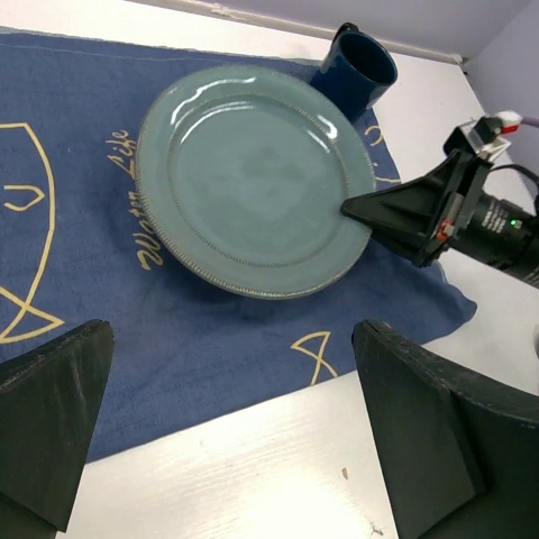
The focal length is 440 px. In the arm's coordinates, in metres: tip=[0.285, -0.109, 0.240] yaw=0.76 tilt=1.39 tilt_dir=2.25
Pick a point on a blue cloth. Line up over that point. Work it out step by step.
Blue cloth: at (34, 117)
Spot straight below the gripper: (124, 424)
Gap right in the picture ≈ -0.117 m
Gap up in the picture ≈ 0.263 m
Picture right, in the arm's axes = (cos(yaw), sin(yaw)) = (cos(0.76), sin(0.76)) = (0.725, 0.689)
Picture up, in the arm's axes = (-sin(yaw), cos(yaw)) = (-0.689, 0.725)
Move = gap right * picture right + gap up * picture up = -0.117 * (0.725, 0.689) + 0.263 * (-0.689, 0.725) = (-0.266, 0.110) m
Target = tip + move = (0.285, -0.109) + (-0.266, 0.110) = (0.019, 0.001) m
Distance to move = sqrt((-0.266)^2 + 0.110^2) = 0.288 m
Already lined up (within 0.02 m)? 0.288 >= 0.02, so no
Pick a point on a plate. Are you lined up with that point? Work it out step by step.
Plate: at (248, 160)
Spot straight below the gripper: (124, 424)
Gap right in the picture ≈ 0.074 m
Gap up in the picture ≈ 0.230 m
Picture right, in the arm's axes = (cos(yaw), sin(yaw)) = (cos(0.76), sin(0.76)) = (0.725, 0.689)
Picture up, in the arm's axes = (-sin(yaw), cos(yaw)) = (-0.689, 0.725)
Move = gap right * picture right + gap up * picture up = 0.074 * (0.725, 0.689) + 0.230 * (-0.689, 0.725) = (-0.105, 0.218) m
Target = tip + move = (0.285, -0.109) + (-0.105, 0.218) = (0.180, 0.109) m
Distance to move = sqrt((-0.105)^2 + 0.218^2) = 0.242 m
Lined up (within 0.02 m)? 0.242 >= 0.02, so no
